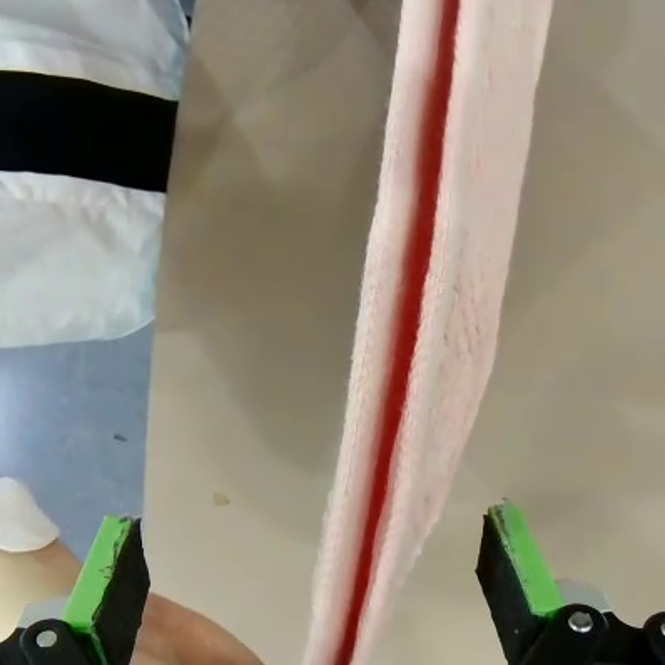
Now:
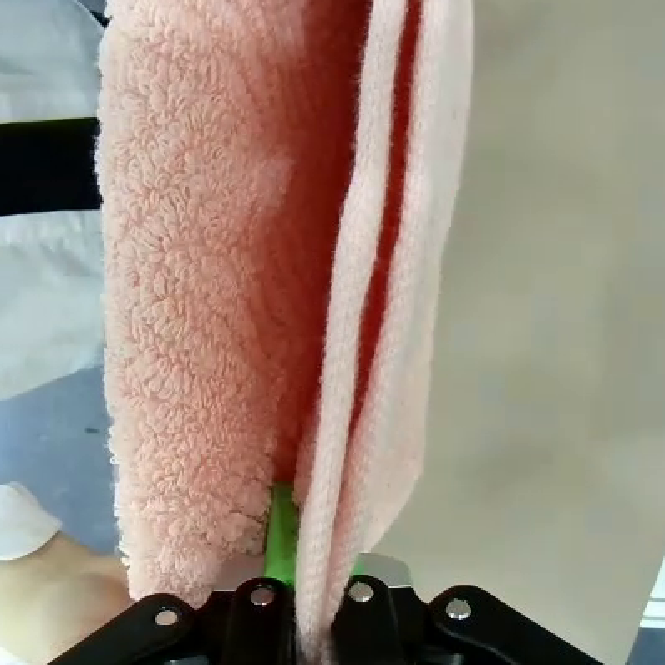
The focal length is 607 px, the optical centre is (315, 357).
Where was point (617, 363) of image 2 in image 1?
[649, 413]
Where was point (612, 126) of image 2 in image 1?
[661, 182]
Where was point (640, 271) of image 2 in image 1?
out of view
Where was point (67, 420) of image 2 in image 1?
[96, 425]
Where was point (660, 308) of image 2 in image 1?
out of view
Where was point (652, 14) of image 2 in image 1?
out of view
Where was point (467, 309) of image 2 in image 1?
[508, 350]
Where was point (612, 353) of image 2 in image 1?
[645, 403]
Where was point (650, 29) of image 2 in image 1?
out of view
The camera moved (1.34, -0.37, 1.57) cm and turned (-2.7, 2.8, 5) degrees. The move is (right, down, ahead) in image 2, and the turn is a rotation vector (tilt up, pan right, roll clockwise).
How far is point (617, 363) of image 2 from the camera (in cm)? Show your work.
Match in image 1: (649, 413)
Lens distortion: too large to triangulate
Estimated depth ~ 49.0 cm
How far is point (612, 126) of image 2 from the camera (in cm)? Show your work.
Match in image 1: (661, 182)
Lens distortion: too large to triangulate
Estimated depth ~ 44.8 cm
